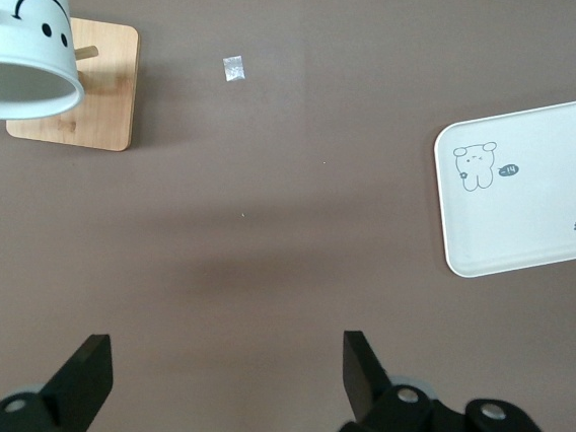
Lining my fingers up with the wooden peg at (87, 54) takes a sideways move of 15cm left.
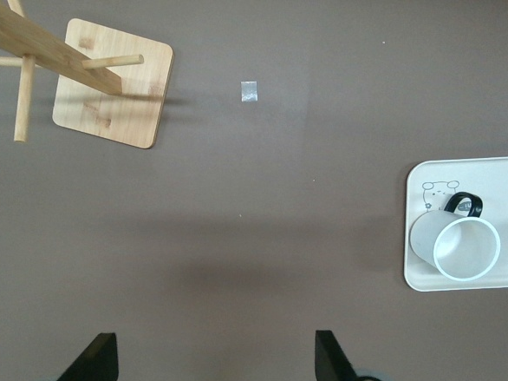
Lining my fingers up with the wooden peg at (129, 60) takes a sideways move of 11cm left.
